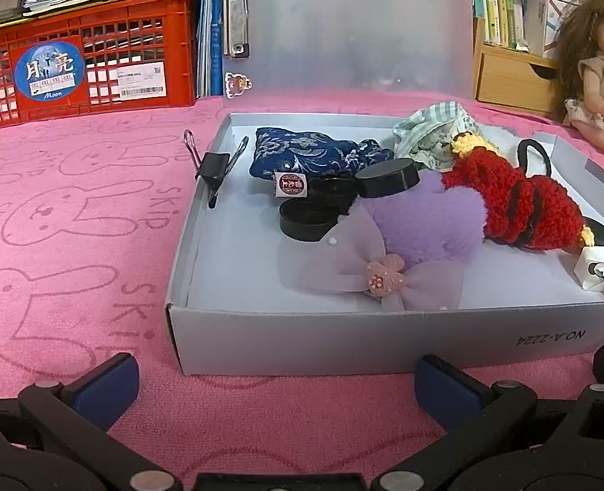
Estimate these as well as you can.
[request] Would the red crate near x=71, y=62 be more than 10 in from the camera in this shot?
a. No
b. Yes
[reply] b. Yes
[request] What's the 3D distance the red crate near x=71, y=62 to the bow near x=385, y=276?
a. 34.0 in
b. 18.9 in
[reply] b. 18.9 in
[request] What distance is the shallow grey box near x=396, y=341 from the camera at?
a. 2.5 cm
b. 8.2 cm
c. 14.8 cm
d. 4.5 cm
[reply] c. 14.8 cm
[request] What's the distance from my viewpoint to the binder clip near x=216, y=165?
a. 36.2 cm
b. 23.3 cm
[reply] b. 23.3 cm
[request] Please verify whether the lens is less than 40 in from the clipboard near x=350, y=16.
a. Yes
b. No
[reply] a. Yes
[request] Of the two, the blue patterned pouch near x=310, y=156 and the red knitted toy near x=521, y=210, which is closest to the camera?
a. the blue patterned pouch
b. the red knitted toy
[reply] b. the red knitted toy
